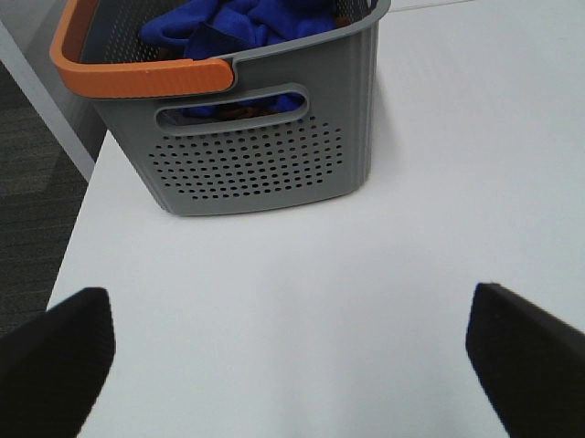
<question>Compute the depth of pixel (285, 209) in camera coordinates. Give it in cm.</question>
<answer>46.3 centimetres.</answer>
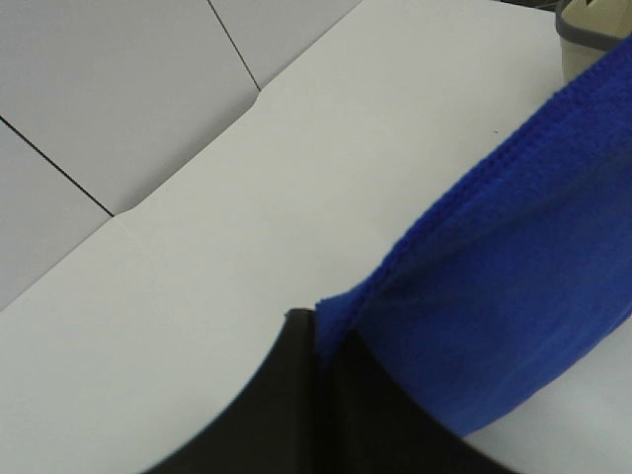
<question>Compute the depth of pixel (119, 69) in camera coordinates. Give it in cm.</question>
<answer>83.8 centimetres.</answer>
